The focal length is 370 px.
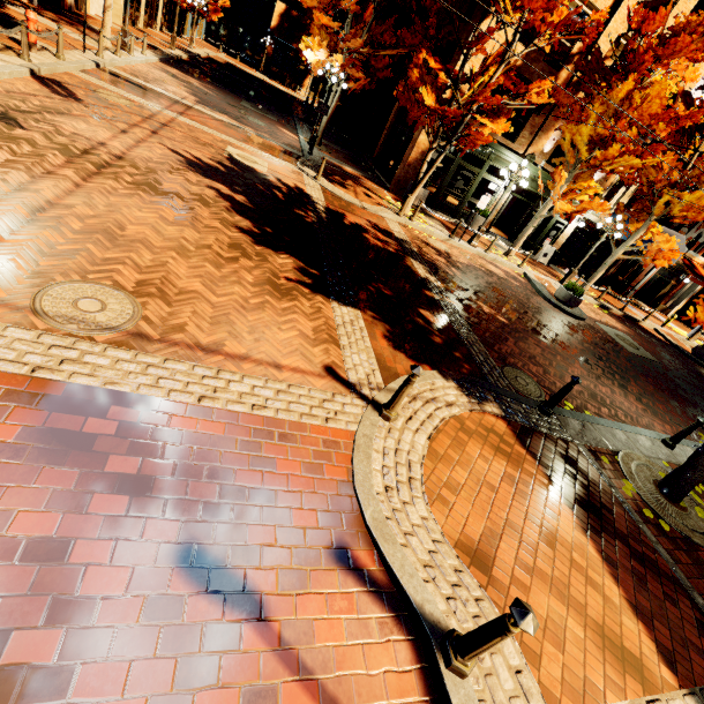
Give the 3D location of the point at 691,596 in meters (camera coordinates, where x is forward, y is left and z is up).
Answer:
(4.60, -4.21, -3.02)

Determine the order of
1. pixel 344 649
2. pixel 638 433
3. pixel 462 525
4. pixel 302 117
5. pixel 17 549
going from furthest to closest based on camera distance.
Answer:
pixel 302 117 > pixel 638 433 > pixel 462 525 > pixel 344 649 > pixel 17 549

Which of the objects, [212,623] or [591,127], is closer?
[212,623]

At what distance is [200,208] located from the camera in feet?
24.9

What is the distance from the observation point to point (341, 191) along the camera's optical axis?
46.4 feet

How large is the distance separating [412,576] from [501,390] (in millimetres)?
4329

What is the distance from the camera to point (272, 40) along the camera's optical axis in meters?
43.3

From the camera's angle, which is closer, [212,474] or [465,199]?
[212,474]

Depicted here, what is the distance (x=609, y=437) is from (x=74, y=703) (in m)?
8.24

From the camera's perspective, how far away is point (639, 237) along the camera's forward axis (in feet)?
60.9

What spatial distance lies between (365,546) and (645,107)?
1752 centimetres

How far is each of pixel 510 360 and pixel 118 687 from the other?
8159 mm

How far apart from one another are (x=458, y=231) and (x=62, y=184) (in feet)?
51.6

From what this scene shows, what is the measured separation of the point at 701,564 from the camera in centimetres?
526

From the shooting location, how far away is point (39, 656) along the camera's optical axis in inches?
81.1

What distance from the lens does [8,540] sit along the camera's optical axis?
7.79 feet

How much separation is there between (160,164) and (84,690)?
9.46 meters

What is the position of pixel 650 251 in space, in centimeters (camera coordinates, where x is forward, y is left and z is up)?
(1740, -1398, 474)

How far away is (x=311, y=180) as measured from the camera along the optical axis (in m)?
13.5

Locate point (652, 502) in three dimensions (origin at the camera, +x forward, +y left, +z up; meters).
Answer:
(5.92, -4.79, -2.40)

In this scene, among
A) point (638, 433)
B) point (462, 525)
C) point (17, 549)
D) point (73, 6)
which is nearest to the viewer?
point (17, 549)

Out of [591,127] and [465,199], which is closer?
[591,127]

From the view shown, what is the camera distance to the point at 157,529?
2.79 m
